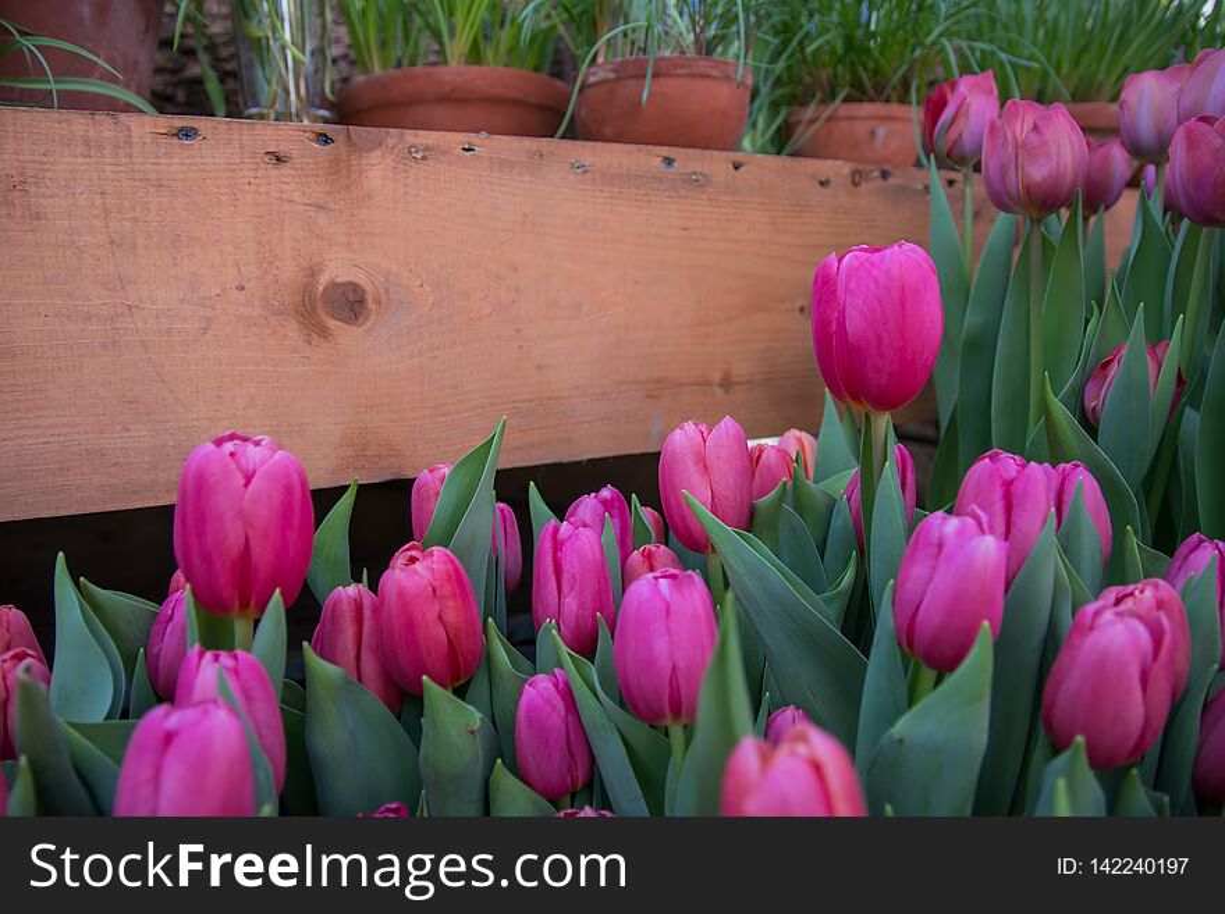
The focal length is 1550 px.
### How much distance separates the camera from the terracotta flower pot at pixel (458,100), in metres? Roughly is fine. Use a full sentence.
The depth of the terracotta flower pot at pixel (458,100) is 1.10 m.

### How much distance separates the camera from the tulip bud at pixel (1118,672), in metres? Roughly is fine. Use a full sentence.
The depth of the tulip bud at pixel (1118,672) is 0.52 m.

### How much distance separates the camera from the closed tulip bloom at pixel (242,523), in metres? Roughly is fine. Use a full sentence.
The depth of the closed tulip bloom at pixel (242,523) is 0.54 m.

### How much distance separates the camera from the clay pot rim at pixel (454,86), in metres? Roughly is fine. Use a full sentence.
The depth of the clay pot rim at pixel (454,86) is 1.10 m.

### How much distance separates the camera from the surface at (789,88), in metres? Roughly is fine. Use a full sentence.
The depth of the surface at (789,88) is 1.33 m.

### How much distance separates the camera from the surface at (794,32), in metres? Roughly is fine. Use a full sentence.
The depth of the surface at (794,32) is 1.31 m.

